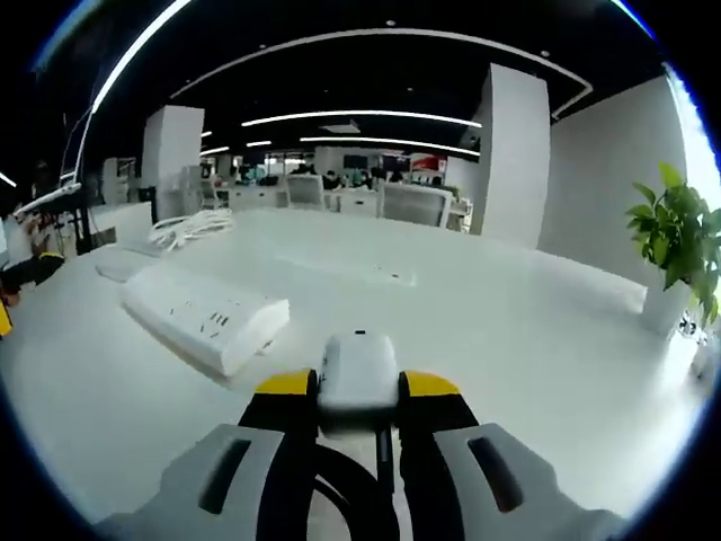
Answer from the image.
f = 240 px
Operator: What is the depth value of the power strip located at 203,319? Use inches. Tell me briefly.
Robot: The z-distance from the camera to the power strip located at 203,319 is 6.1 inches.
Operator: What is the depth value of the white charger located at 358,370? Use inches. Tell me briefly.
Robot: The z-distance from the camera to the white charger located at 358,370 is 4.0 inches.
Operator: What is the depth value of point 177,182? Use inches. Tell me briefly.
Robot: The z-distance from the camera to point 177,182 is 124.2 inches.
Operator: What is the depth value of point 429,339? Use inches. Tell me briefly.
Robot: The z-distance from the camera to point 429,339 is 8.5 inches.
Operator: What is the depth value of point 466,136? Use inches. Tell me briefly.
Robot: The z-distance from the camera to point 466,136 is 160.0 inches.
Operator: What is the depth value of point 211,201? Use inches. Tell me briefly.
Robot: The z-distance from the camera to point 211,201 is 109.7 inches.
